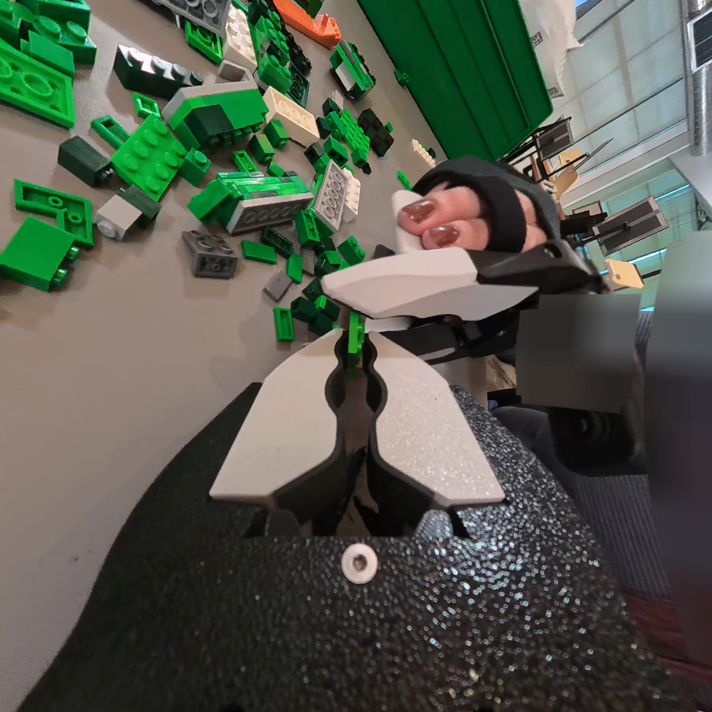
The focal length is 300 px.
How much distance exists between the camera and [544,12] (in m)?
0.316

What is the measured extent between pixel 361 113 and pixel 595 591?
1.099 ft

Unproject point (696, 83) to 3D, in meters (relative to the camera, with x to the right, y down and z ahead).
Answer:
(4.600, -3.679, 4.030)

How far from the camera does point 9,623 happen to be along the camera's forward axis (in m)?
0.065

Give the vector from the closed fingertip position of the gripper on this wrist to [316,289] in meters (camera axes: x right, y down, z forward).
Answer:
(-0.021, -0.026, 0.012)

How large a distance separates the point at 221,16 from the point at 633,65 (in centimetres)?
705.4

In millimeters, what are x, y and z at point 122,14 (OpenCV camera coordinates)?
(-96, -140, 123)

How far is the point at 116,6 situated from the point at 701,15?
668.1cm

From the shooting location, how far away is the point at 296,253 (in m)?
0.160

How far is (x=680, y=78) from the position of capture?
4.259 meters

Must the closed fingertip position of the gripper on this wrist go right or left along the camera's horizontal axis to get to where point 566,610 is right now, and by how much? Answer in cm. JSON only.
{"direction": "right", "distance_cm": 3.1}

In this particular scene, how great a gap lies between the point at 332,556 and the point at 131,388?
8.1 cm

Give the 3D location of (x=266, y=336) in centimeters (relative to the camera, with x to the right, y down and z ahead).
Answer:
(-4.0, -0.9, 13.3)

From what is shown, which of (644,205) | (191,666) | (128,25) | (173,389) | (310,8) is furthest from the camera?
(644,205)

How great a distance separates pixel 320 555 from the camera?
5.1cm

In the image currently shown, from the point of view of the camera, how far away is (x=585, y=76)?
4.498 m

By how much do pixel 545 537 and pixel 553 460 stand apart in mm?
314

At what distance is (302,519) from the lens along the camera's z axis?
0.072m

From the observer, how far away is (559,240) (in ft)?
0.403

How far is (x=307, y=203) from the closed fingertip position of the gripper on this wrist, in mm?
76

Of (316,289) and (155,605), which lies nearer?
(155,605)

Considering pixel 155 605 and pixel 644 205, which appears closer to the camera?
pixel 155 605

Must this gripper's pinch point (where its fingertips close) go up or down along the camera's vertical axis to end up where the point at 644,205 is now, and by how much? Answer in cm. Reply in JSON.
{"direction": "up", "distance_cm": 88.7}

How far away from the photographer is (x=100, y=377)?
87 millimetres

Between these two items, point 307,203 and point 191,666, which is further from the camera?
point 307,203

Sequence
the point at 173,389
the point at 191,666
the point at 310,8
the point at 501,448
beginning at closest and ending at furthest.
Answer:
the point at 191,666 → the point at 501,448 → the point at 173,389 → the point at 310,8

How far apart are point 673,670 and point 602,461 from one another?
163mm
